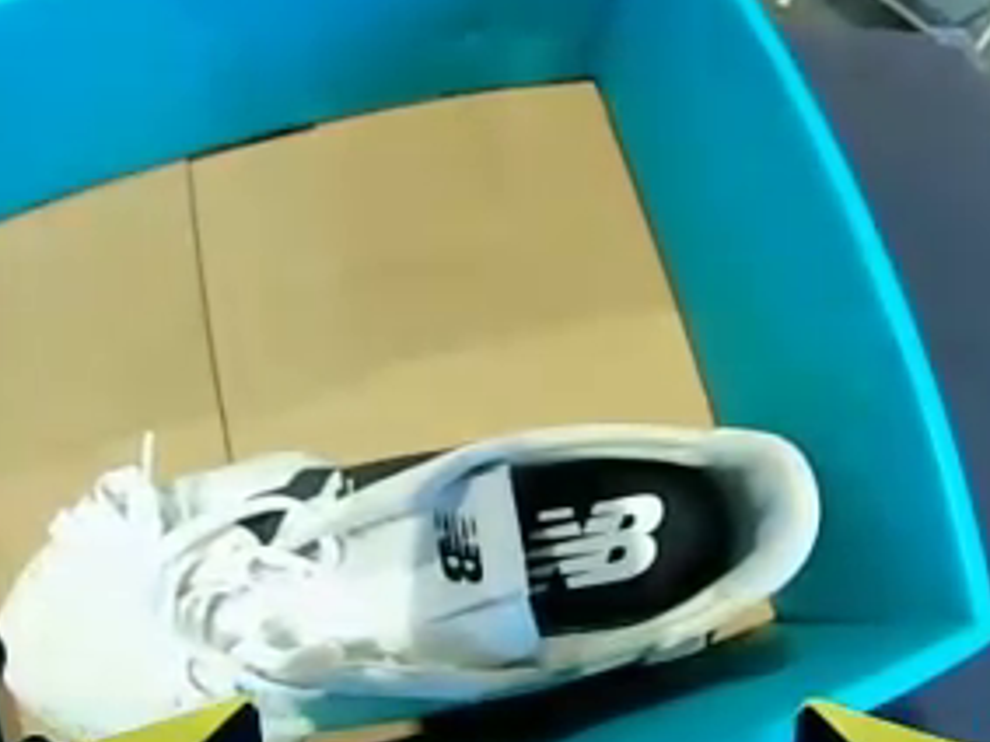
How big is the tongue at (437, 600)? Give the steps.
Physical size ≈ 4.2 cm
Endpoints: (421, 509), (449, 664)
Apparent size = sqrt((449 - 421)^2 + (664 - 509)^2) = 158 px
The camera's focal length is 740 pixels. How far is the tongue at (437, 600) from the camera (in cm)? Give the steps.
Depth = focal length * physical size / apparent size = 740 * 4.2 / 158 = 19.7 cm
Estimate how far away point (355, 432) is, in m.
0.30
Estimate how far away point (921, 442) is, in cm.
19.5
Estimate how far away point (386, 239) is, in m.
0.32
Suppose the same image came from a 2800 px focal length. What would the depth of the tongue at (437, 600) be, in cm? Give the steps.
Depth = focal length * physical size / apparent size = 2800 * 4.2 / 158 = 74.4 cm
